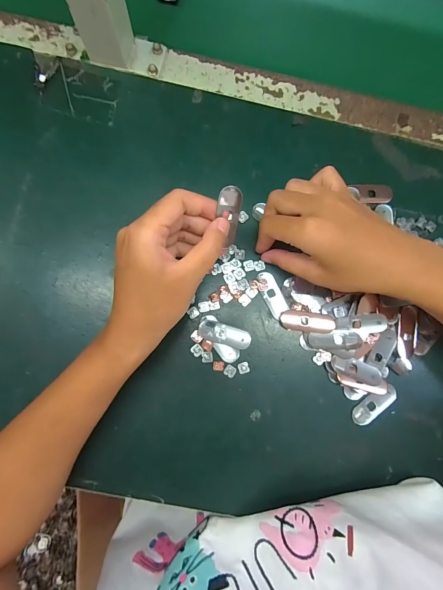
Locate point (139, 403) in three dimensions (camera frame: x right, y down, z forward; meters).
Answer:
(-0.075, 0.100, 0.280)

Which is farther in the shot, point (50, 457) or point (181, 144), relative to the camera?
point (181, 144)

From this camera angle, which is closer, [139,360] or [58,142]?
[139,360]

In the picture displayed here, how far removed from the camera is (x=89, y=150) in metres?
0.30

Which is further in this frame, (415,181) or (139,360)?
(415,181)

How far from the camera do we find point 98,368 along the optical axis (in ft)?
0.71

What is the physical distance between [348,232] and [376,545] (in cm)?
21.6

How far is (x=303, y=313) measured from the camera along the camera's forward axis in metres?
0.29

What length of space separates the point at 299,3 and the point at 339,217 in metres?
0.35

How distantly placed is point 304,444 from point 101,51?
42.5 cm

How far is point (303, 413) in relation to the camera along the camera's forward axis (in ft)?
0.94

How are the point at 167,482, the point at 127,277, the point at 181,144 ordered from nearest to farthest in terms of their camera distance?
1. the point at 127,277
2. the point at 167,482
3. the point at 181,144

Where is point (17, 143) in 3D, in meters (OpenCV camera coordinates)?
(-0.198, -0.148, 0.297)

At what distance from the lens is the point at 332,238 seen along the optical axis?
0.22 meters

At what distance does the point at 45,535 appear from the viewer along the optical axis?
0.87 m

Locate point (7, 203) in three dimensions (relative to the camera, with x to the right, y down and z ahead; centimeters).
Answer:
(-20.3, -8.7, 29.0)

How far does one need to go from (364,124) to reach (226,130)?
0.15 meters

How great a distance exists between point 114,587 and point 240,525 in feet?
0.45

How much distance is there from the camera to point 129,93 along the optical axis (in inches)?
12.33

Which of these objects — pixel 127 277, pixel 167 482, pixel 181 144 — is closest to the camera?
pixel 127 277

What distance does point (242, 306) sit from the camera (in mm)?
293

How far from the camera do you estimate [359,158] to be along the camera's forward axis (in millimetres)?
317

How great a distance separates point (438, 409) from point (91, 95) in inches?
18.29
